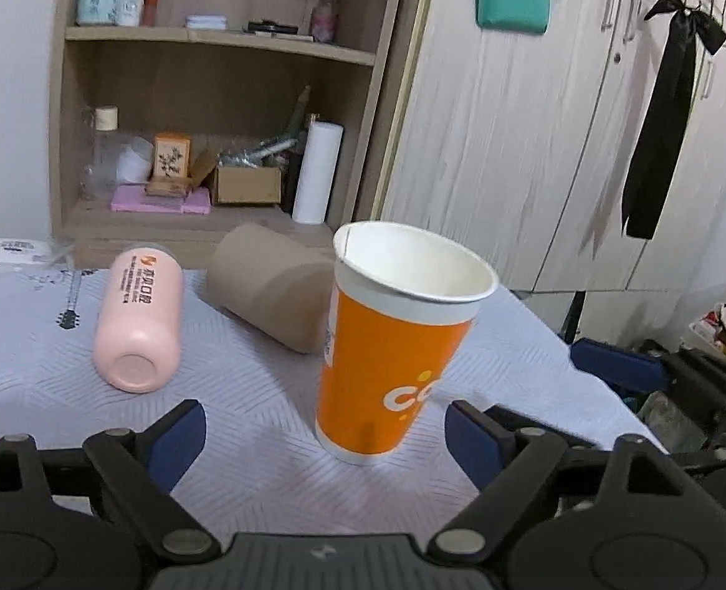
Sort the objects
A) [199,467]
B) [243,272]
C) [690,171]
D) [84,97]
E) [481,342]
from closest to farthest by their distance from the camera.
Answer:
[199,467] < [243,272] < [481,342] < [84,97] < [690,171]

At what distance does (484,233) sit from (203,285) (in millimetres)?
551

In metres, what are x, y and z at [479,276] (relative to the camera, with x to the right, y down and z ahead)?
(0.065, -0.011, 0.256)

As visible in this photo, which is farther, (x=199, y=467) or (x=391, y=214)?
(x=391, y=214)

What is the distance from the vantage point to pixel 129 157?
76.6 centimetres

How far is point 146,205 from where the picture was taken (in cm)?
72.2

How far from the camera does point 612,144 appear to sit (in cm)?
81.0

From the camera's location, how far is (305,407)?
321mm

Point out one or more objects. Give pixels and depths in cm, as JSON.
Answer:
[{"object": "brown paper cup", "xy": [272, 295], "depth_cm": 34.4}, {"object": "orange paper cup", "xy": [393, 344], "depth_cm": 23.1}, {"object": "table", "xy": [22, 363], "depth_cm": 27.1}, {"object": "pink cylindrical bottle", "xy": [138, 319], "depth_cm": 26.5}]

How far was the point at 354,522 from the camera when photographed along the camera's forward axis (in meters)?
0.246

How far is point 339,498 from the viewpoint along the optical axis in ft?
0.851

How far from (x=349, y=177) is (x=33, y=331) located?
567 mm

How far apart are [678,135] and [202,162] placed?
0.928m

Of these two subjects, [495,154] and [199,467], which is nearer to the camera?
[199,467]

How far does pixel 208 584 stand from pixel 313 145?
76.9cm

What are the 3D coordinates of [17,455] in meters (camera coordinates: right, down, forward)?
(-0.070, 0.033, 0.072)

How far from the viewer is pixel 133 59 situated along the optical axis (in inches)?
29.29

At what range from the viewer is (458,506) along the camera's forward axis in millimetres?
272
